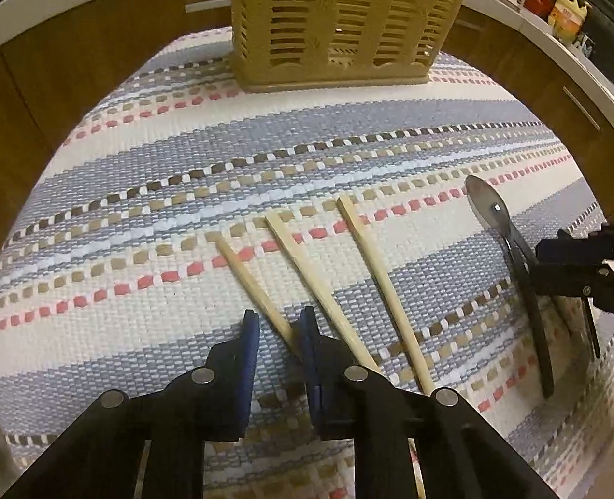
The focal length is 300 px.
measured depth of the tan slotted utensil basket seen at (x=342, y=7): 14 cm
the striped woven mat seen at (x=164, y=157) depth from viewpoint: 16 cm
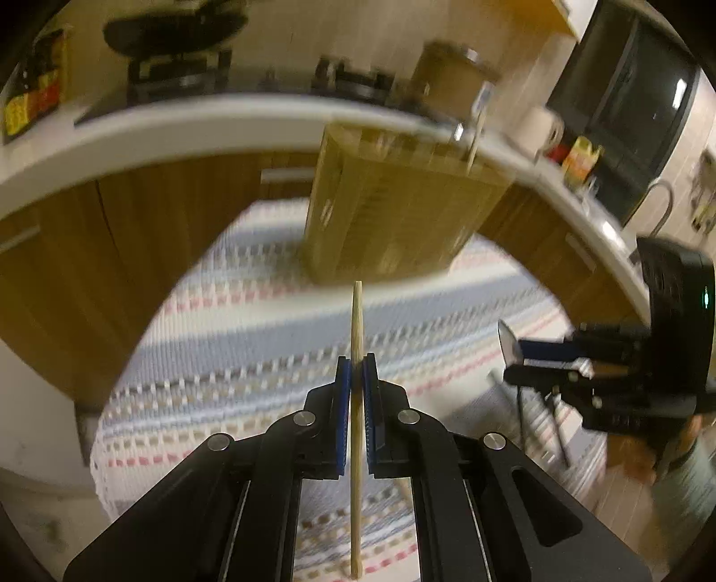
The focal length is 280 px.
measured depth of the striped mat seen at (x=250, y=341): 21 cm
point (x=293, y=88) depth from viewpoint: 34 cm
